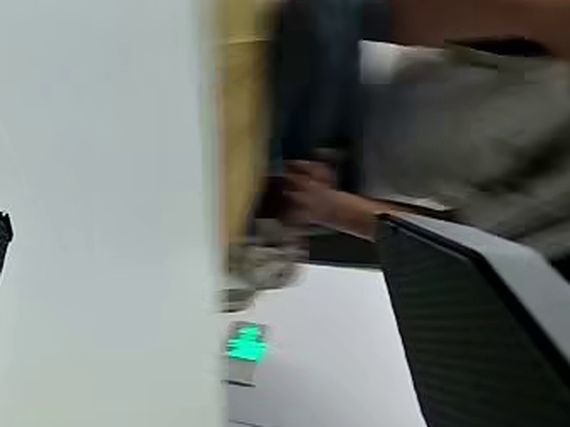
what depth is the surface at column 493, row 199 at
I'd estimate 98.5 cm.

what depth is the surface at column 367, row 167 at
I'd estimate 106.0 cm.

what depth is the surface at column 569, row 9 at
I'd estimate 67.3 cm.

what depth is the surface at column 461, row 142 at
I'd estimate 97.5 cm.

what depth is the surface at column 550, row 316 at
I'd estimate 6.7 cm.

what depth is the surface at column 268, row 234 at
I'd estimate 82.2 cm.

